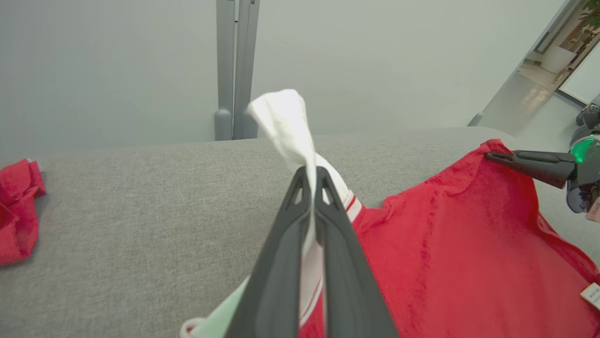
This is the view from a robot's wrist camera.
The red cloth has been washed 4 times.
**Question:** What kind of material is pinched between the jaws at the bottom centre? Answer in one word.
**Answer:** Fabric

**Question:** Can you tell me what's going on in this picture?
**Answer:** A dark two-jawed gripper pinches a white part of some cloth on a grey surface, while another gripper at the right holds up the red part.

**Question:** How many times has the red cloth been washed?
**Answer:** 4 times

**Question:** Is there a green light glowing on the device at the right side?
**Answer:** Yes, there is.

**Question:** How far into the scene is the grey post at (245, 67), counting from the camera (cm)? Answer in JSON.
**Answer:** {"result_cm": 50.7}

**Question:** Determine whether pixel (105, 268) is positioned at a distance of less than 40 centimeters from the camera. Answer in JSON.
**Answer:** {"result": true}

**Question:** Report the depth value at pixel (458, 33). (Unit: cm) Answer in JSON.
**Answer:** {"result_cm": 62.5}

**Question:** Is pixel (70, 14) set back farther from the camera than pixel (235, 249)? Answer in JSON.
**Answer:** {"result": true}

